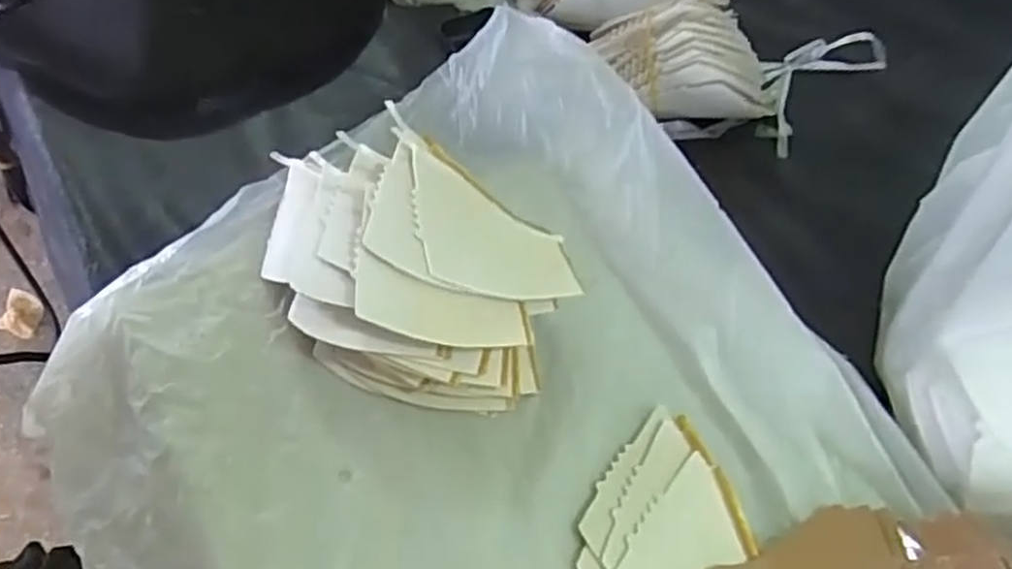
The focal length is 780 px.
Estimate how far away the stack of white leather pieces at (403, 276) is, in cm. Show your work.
Endpoints: (275, 159), (536, 365)
True size ≈ 16.2 cm
Size in the image = √((536 - 275)² + (365 - 159)²) = 333 px
Depth = focal length · true size / size in the image = 780 · 16.2 / 333 = 37.9 cm
